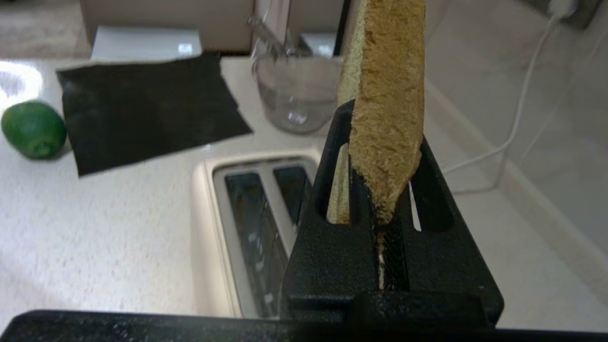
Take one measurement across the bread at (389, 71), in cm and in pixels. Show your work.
Actual size ≈ 1.6 cm
Edges: (361, 68), (423, 75)
Size in pixels = √((423 − 361)² + (75 − 68)²) = 62 px
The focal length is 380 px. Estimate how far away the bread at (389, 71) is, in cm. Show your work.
Distance = focal length × actual size ÷ size in pixels = 380 × 1.6 ÷ 62 = 9.8 cm
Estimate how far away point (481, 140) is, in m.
0.668
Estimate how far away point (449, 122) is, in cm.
73.1
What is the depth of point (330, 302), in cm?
6.8
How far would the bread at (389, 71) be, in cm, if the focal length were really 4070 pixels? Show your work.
Distance = focal length × actual size ÷ size in pixels = 4070 × 1.6 ÷ 62 = 105.0 cm
